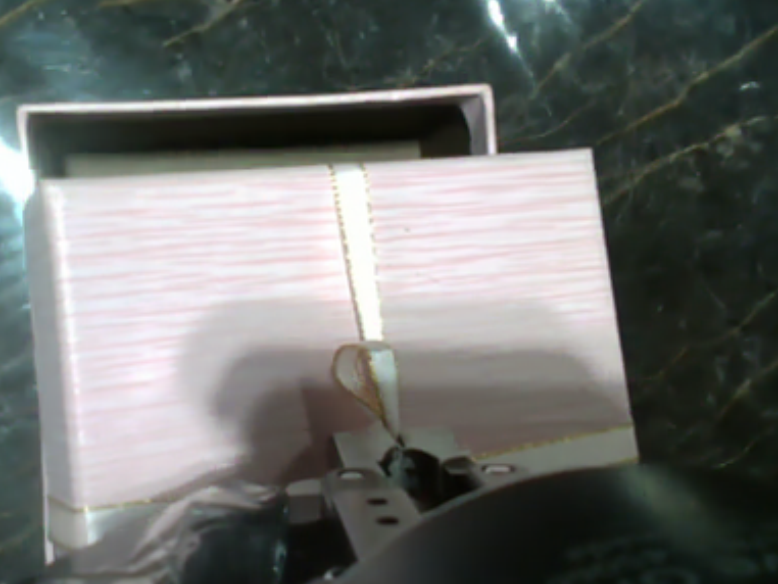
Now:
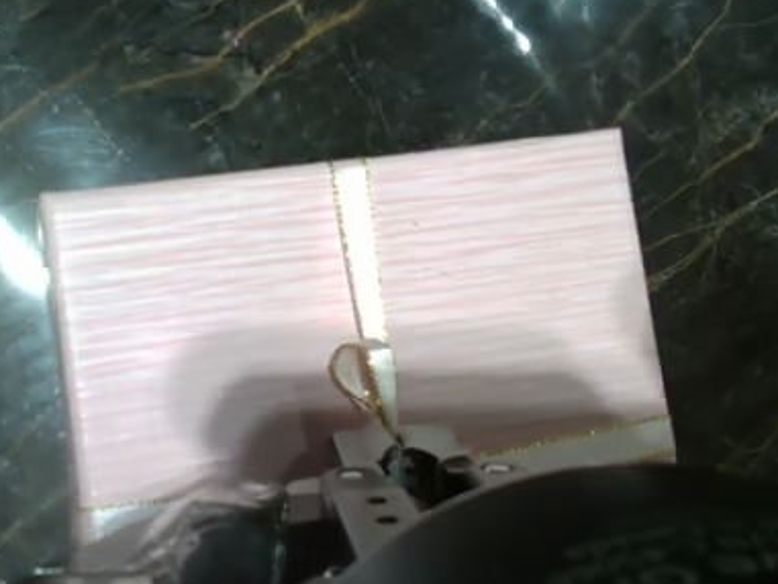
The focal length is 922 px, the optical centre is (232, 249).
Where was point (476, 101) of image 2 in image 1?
[426, 42]
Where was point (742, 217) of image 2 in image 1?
[660, 167]
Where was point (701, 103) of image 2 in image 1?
[633, 60]
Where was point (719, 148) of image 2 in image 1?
[645, 103]
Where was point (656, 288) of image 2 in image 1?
hidden
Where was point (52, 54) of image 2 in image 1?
out of view
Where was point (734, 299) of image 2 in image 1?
[643, 241]
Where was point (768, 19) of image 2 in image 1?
out of view
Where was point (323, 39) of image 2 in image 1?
out of view
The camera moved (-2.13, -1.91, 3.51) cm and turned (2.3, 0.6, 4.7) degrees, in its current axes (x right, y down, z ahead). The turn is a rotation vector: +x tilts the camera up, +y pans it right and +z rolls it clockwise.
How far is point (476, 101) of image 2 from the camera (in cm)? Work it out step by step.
Match in image 1: (426, 42)
Lens distortion: small
Corrected for the turn = (426, 42) rotated by (-2.3, -0.6, -4.7) degrees = (398, 66)
Shift in x = 398 - 476 = -78 px
Pixels from centre = 398 - 232 = 166 px
Depth = (focal length * move right - pixels from centre * move ahead) / shift = (922 * (-2.13) - 166 * 3.51) / (-78) = (-1963.86 - 582.66) / (-78) = -2546.52 / (-78) = 32.6 cm
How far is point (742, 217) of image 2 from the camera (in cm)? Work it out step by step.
Match in image 1: (660, 167)
Lens distortion: small
Corrected for the turn = (660, 167) rotated by (-2.3, -0.6, -4.7) degrees = (640, 170)
Shift in x = 640 - 742 = -102 px
Pixels from centre = 640 - 232 = 408 px
Depth = (focal length * move right - pixels from centre * move ahead) / shift = (922 * (-2.13) - 408 * 3.51) / (-102) = (-1963.86 - 1432.08) / (-102) = -3395.94 / (-102) = 33.3 cm
